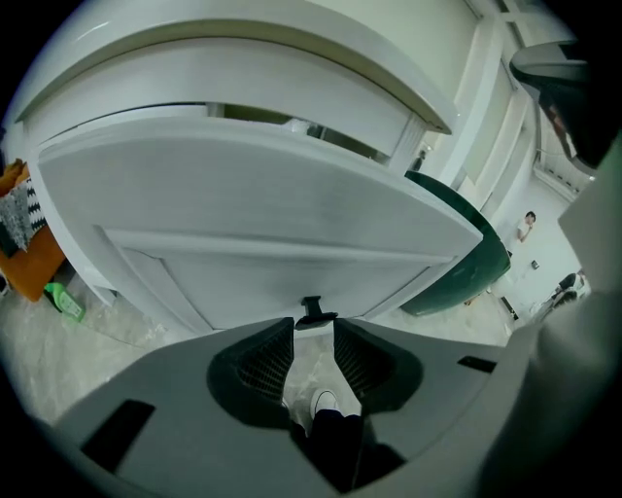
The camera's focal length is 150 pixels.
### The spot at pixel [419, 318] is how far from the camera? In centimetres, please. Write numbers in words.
Seventy-eight centimetres

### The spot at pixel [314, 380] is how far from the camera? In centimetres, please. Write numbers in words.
Forty-two centimetres

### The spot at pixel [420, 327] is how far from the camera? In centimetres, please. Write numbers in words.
Seventy-three centimetres

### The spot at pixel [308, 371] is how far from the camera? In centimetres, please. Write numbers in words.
Forty-four centimetres

